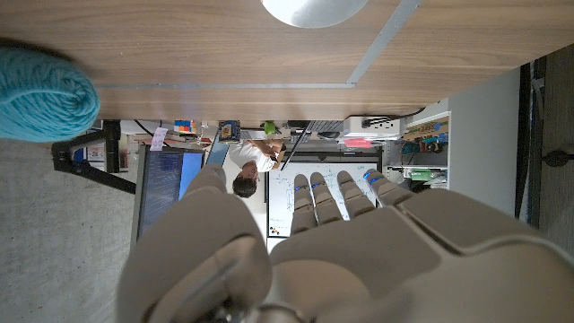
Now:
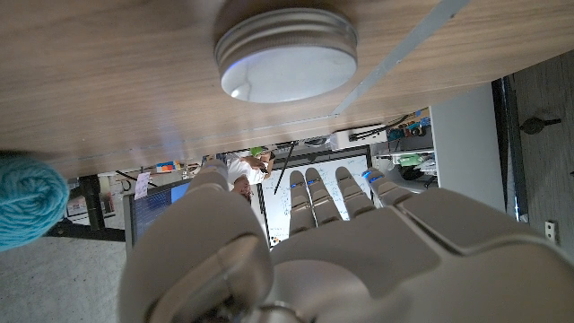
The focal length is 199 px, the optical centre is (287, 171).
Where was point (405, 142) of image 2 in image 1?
[419, 157]
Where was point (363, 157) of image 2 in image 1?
[374, 165]
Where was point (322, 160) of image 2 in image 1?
[332, 160]
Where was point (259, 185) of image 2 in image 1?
[267, 173]
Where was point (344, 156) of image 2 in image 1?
[355, 161]
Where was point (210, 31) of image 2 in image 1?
out of view
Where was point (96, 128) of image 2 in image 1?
[135, 38]
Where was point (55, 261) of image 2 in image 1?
[68, 202]
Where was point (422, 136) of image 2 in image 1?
[438, 153]
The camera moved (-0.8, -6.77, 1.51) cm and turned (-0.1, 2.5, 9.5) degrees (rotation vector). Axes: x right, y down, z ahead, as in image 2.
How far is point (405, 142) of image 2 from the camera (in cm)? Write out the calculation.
In image 1: (419, 157)
Lens distortion: small
Without the rotation = (419, 157) rotated by (0.1, -2.5, -9.5) degrees = (403, 137)
Disparity in y = 137 − 142 = -5 px, too small to triangulate
Estimated depth ≈ 191.0 cm
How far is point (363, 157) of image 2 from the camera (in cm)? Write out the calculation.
In image 1: (374, 165)
Lens distortion: small
Without the rotation = (374, 165) rotated by (0.1, -2.5, -9.5) degrees = (362, 151)
Disparity in y = 151 − 157 = -6 px, too small to triangulate
Estimated depth ≈ 211.8 cm
